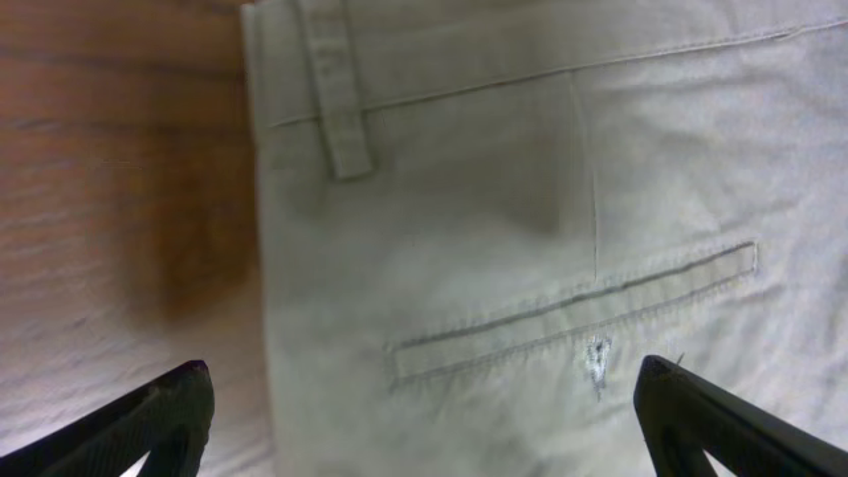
How far does the hand need to go straight ahead to be even with the welt pocket at x=411, y=362, in centimetres?
3.9 cm.
What is the lateral distance, with direction, from the gripper tips to the welt pocket at x=411, y=362, in centimetres?
0.3 cm to the left.
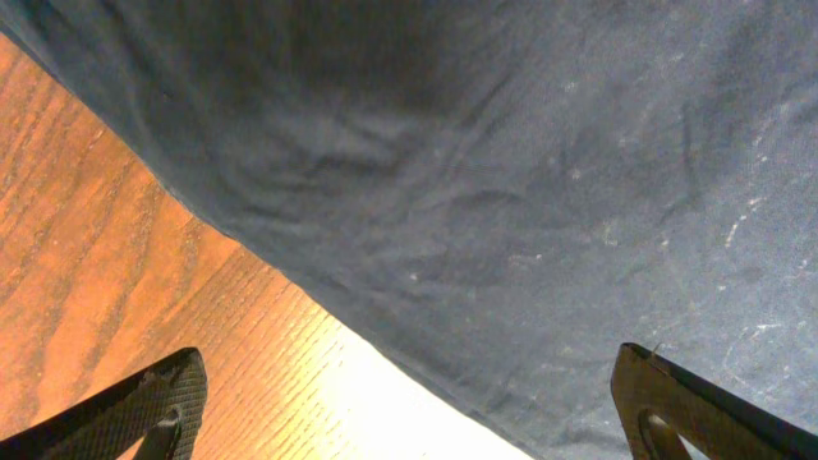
How far does the hand need to go straight ahead to be even with the navy garment at x=515, y=171, in centimetres?
10.2 cm.
What is the lateral distance, with direction, from the gripper tips to the navy garment at x=515, y=171, in centimetres?
4.7 cm to the right.
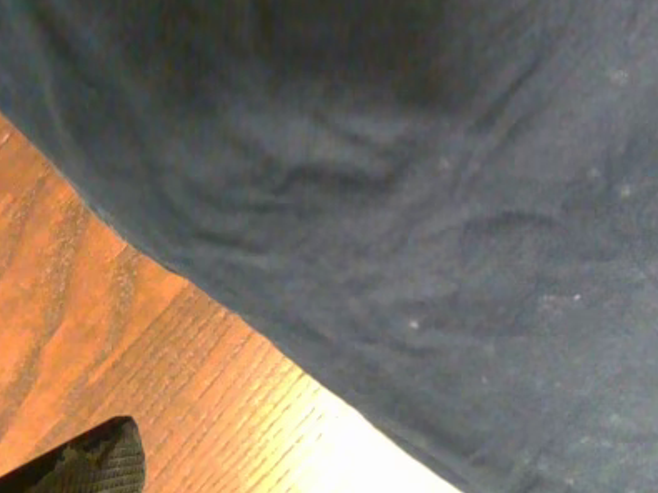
How far does the hand need to go straight ahead to be even with the navy garment at x=547, y=185, in centimetres?
10.3 cm.
What is the lateral distance, with direction, from the gripper tips to the navy garment at x=547, y=185, in centimetres?
4.7 cm to the right.
